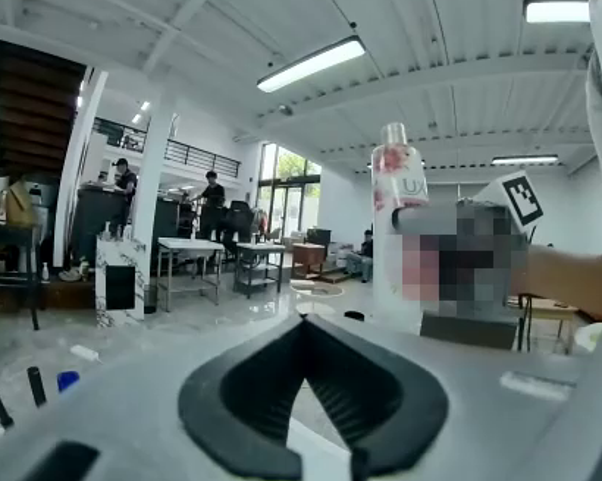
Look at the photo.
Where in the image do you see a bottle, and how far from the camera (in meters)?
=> x=398, y=204, 0.21 m
